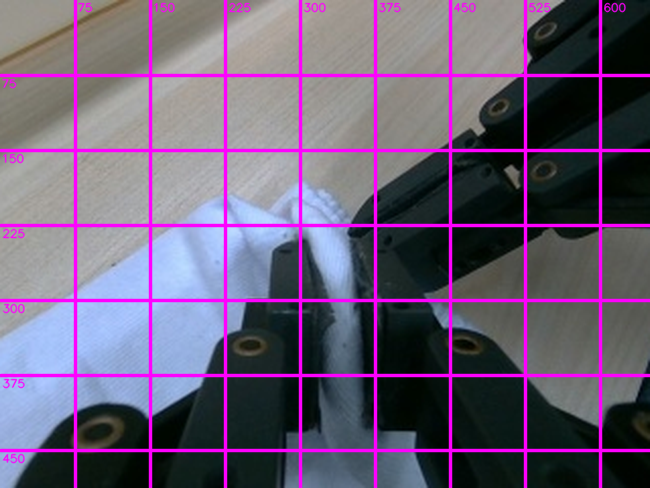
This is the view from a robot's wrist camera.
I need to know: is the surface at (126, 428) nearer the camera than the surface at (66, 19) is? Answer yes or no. Yes
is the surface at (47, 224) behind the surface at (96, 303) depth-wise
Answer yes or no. Yes
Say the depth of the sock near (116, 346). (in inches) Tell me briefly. Depth: 3.7 in.
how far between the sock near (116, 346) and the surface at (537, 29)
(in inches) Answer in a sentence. The distance is about 4.8 in.
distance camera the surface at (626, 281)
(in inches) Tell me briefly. Estimated at 7.0 in.
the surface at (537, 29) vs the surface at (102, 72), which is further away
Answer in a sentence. The farther one is the surface at (102, 72).
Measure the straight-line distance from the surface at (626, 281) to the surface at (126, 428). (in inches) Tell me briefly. Roughly 7.4 in in a straight line.
